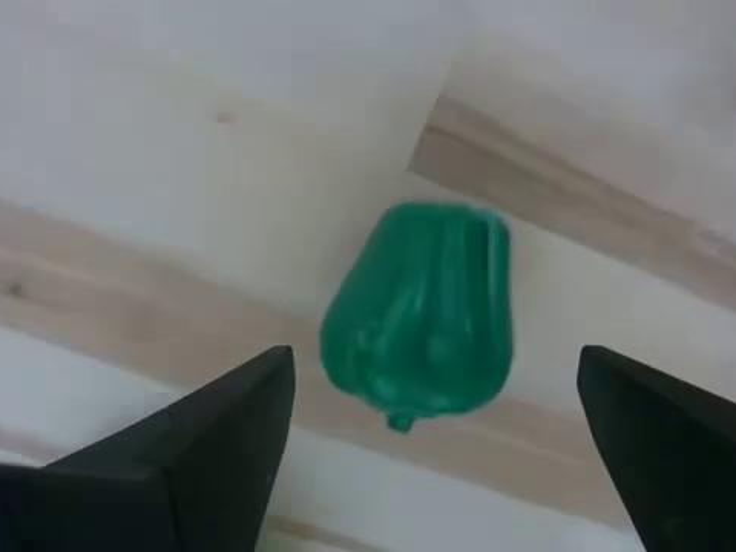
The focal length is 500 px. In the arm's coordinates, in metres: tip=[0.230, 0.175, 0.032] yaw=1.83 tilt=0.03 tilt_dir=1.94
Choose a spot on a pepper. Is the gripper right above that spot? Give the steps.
Pepper: at (420, 313)
Spot straight below the gripper: (438, 364)
Offset right in the picture ~ -0.003 m
Offset up in the picture ~ 0.010 m
Picture right, in the arm's axes = (cos(yaw), sin(yaw)) = (cos(1.83), sin(1.83)) = (-0.256, 0.967)
Picture up, in the arm's axes = (-sin(yaw), cos(yaw)) = (-0.967, -0.256)
Move = offset right * picture right + offset up * picture up = -0.003 * (-0.256, 0.967) + 0.010 * (-0.967, -0.256) = (-0.009, -0.005) m
Goal = tip + move = (0.230, 0.175) + (-0.009, -0.005) = (0.221, 0.170) m
Length of the move = sqrt((-0.009)**2 + (-0.005)**2) = 0.010 m
Lined up (within 0.02 m)? 0.010 < 0.02, so yes
